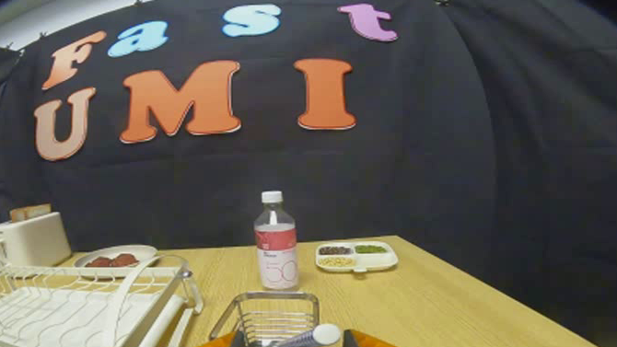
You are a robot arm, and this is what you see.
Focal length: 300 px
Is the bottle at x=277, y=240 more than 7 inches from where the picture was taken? Yes
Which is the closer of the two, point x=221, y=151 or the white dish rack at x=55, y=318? That's the white dish rack at x=55, y=318.
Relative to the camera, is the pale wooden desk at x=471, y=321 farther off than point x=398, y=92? No
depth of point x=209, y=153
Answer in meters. About 0.716 meters from the camera.
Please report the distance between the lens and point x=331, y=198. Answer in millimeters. I'd estimate 751 millimeters.
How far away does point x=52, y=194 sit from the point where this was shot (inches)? Somewhere near 26.5 inches.
